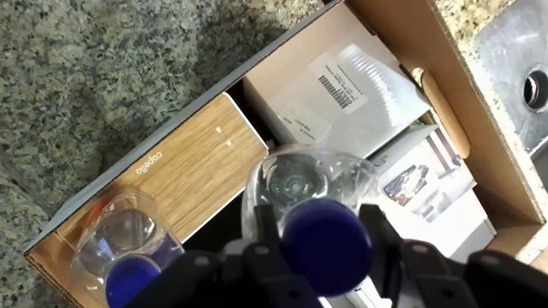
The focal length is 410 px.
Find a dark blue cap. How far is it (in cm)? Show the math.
Location: (327, 250)
Edge pixels: (291, 210), (362, 281)
Apparent size = √((362 - 291)² + (281 - 210)²) = 100 px
Physical size ≈ 3.5 cm
Distance from the camera = focal length · physical size / apparent size = 410 · 3.5 / 100 = 14.3 cm
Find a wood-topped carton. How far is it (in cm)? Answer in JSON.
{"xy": [202, 163], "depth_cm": 40.0}
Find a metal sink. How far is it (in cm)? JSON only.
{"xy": [504, 54], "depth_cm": 92.9}
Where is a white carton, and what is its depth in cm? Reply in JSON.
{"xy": [410, 182], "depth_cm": 40.9}
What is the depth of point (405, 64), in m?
0.435
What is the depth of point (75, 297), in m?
0.293
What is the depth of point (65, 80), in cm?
50.3
